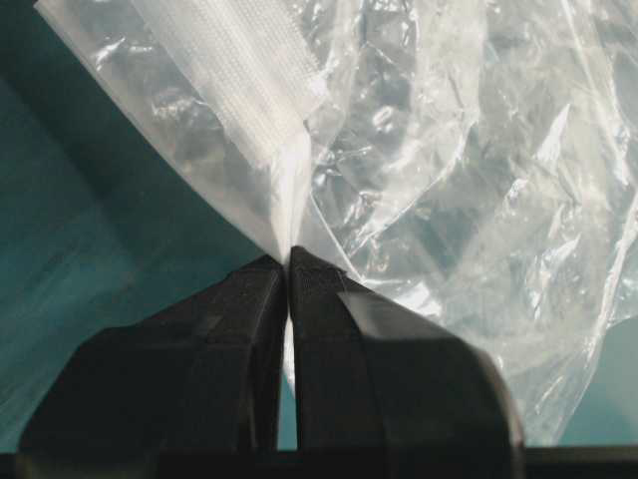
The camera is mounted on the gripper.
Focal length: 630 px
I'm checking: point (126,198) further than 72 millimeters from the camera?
yes
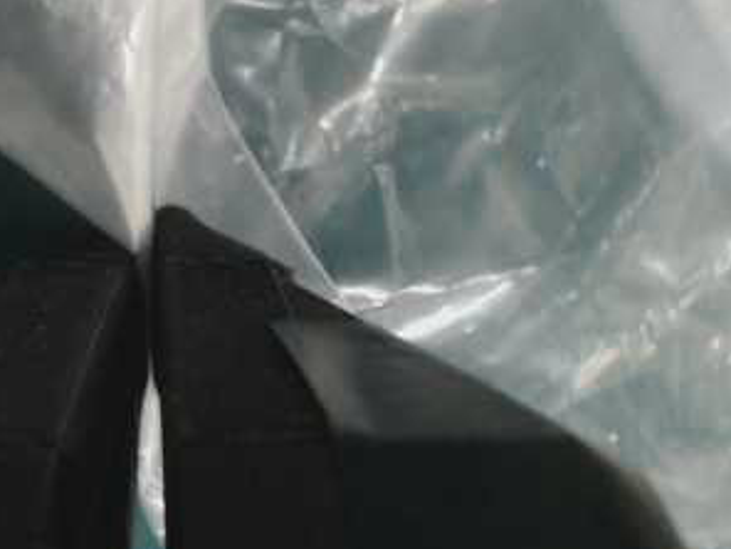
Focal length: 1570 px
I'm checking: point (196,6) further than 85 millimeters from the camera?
yes
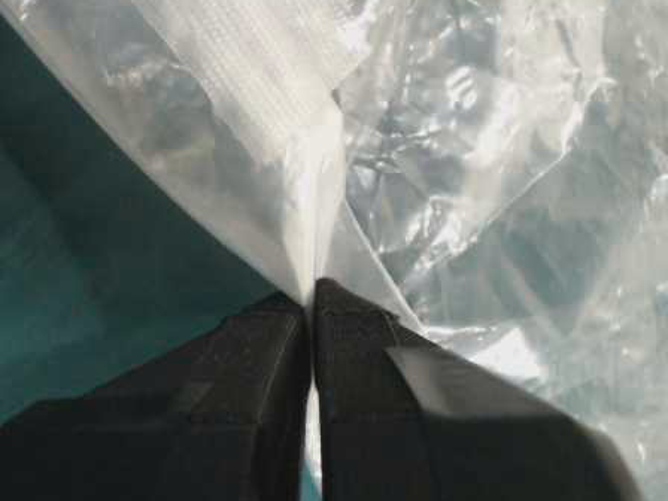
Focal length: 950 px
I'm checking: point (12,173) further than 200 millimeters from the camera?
no
